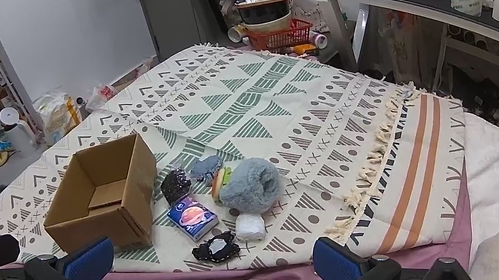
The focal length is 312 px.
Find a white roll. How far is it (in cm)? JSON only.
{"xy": [249, 226], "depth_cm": 44.9}
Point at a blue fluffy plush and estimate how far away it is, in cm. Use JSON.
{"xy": [251, 186], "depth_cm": 44.2}
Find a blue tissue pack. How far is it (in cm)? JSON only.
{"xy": [192, 217], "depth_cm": 48.4}
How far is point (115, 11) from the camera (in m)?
1.676
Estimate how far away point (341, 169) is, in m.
0.516
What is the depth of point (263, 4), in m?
0.811
